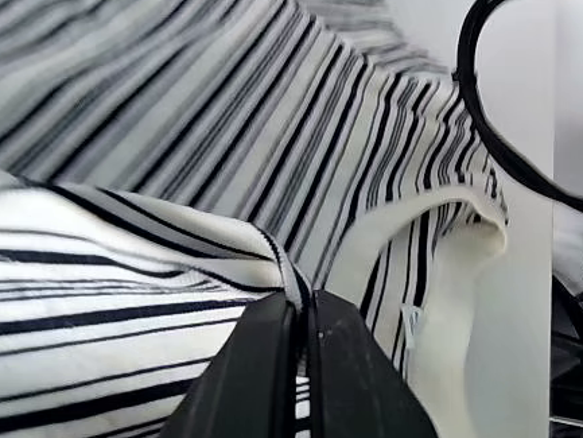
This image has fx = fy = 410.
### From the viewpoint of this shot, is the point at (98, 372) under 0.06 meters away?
No.

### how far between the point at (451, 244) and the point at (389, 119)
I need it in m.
0.08 meters.

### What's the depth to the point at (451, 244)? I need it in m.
0.18 meters.

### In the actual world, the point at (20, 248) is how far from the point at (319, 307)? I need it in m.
0.08 meters.

